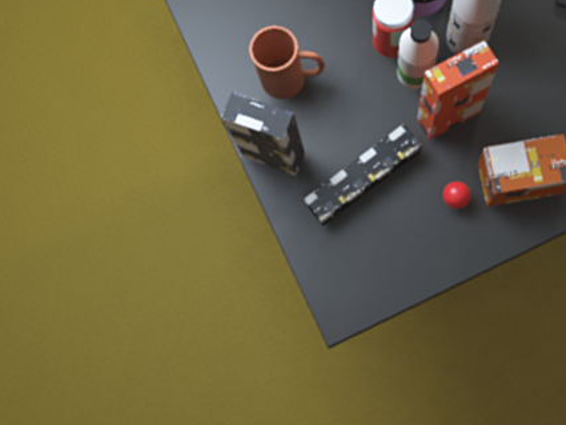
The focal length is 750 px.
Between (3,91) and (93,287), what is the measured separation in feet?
1.928

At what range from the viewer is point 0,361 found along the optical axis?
1.857 meters

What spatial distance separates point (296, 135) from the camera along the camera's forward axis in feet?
3.476

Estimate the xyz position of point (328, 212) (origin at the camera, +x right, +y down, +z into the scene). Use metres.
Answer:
(0.067, 0.000, 1.099)

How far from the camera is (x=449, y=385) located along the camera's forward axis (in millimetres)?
1717

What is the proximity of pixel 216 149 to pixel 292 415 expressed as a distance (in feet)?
2.238

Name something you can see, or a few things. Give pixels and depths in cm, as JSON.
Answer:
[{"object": "mug", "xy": [277, 53], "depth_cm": 117.9}, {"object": "jar", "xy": [390, 21], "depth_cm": 107.6}, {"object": "box", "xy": [264, 132], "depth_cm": 99.7}, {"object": "ball", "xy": [457, 195], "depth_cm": 107.9}]

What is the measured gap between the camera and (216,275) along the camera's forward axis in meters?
1.844

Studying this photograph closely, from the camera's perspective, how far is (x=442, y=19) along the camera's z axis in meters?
1.188

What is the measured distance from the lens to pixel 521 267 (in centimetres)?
176.0

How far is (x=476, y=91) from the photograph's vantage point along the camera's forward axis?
1.034 meters

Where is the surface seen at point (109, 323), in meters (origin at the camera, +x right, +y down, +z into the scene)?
(-0.417, 0.268, 1.848)

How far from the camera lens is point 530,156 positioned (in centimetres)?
104.1
